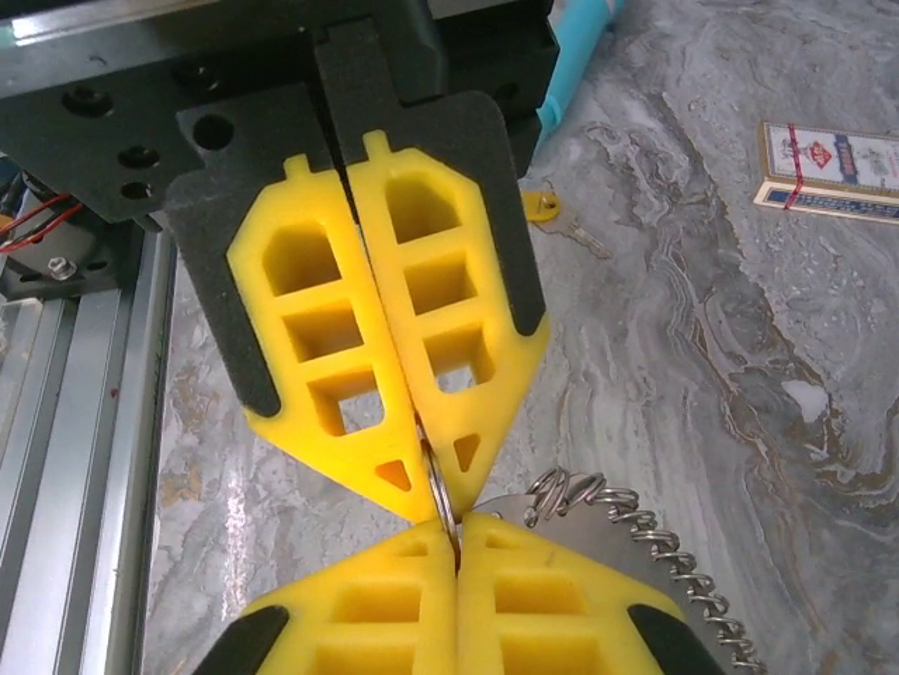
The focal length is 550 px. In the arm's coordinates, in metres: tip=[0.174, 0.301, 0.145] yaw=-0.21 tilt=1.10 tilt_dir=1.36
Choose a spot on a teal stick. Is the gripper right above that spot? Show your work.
Teal stick: at (580, 49)
Going straight down, the gripper lands at: (460, 658)
Error right in the picture: about 0.093 m
Error up in the picture: about 0.362 m
Picture right, in the arm's axes = (cos(yaw), sin(yaw)) = (cos(-0.21), sin(-0.21)) = (0.978, -0.208)
Picture up, in the arm's axes = (-sin(yaw), cos(yaw)) = (0.208, 0.978)
Move = error right * picture right + error up * picture up = 0.093 * (0.978, -0.208) + 0.362 * (0.208, 0.978) = (0.166, 0.335) m
Target = tip + move = (0.174, 0.301) + (0.166, 0.335) = (0.340, 0.636) m
Distance to move = sqrt(0.166^2 + 0.335^2) = 0.374 m
Lined up (within 0.02 m)? 0.374 >= 0.02, so no
